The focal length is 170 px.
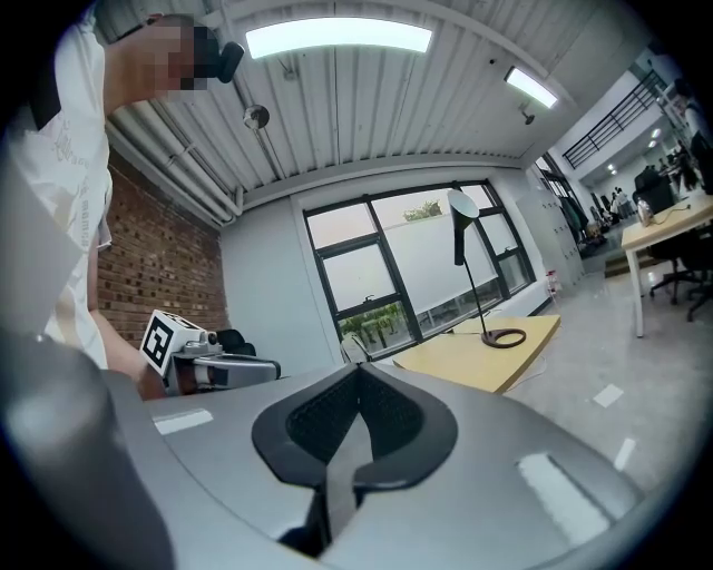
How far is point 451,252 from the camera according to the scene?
2.290 m

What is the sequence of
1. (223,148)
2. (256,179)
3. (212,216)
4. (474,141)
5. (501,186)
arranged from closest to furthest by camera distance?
1. (223,148)
2. (212,216)
3. (256,179)
4. (474,141)
5. (501,186)

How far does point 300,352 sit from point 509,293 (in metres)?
3.055

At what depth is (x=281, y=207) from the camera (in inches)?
77.15

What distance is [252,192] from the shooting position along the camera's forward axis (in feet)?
5.989

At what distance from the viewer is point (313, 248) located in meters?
2.117

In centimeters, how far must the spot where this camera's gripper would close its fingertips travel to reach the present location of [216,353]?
23.6

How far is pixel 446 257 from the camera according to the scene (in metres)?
2.265

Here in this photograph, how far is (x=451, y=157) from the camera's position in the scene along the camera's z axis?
7.012 ft

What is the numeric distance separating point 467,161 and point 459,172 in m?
0.229

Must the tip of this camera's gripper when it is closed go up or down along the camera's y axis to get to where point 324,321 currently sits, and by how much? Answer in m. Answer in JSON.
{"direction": "down", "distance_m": 0.373}

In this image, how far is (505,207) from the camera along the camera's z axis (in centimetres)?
243.2

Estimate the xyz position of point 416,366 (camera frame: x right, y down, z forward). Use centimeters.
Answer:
(25.6, 38.6, 68.5)

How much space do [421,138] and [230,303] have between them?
10.523ft

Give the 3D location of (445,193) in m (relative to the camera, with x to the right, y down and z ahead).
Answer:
(1.479, -1.498, 2.530)

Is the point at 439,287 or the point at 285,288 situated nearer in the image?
the point at 285,288

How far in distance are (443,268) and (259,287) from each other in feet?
7.822

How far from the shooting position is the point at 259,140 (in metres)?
1.265

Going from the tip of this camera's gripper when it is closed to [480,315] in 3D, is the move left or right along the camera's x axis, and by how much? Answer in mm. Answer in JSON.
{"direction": "right", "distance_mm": 546}

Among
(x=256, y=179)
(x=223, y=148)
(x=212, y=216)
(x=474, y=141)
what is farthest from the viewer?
(x=474, y=141)

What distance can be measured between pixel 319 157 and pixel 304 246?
1108 mm

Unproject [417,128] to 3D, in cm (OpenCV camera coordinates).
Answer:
(73.4, -191.1, 163.5)

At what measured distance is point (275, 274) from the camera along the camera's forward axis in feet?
5.856

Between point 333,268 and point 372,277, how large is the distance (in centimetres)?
50.8

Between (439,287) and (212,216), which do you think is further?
(439,287)

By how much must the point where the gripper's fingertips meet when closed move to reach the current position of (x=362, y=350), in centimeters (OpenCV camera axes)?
(4.8, 68.5, 160.3)

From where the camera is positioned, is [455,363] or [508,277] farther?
[508,277]
